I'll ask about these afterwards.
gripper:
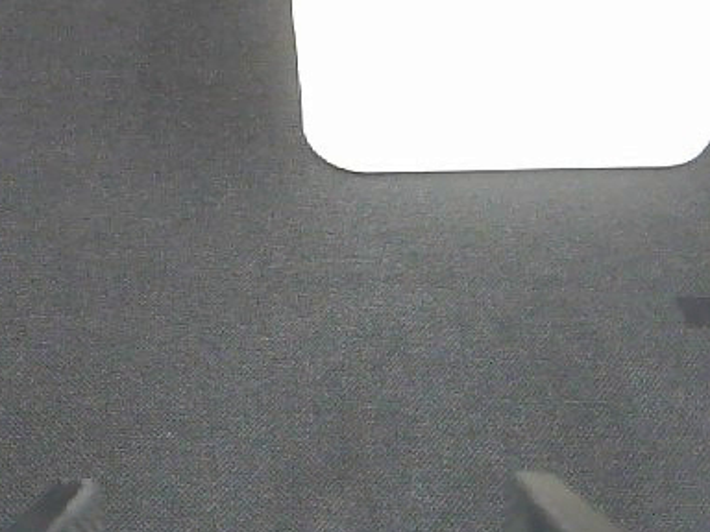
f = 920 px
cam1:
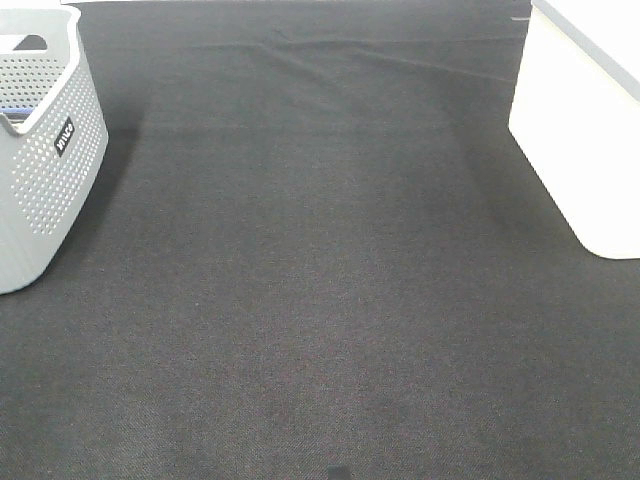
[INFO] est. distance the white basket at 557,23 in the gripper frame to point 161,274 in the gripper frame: 20.6 cm
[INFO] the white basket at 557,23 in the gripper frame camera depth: 39.3 cm
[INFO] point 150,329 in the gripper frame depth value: 41.1 cm
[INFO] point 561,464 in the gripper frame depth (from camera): 38.6 cm
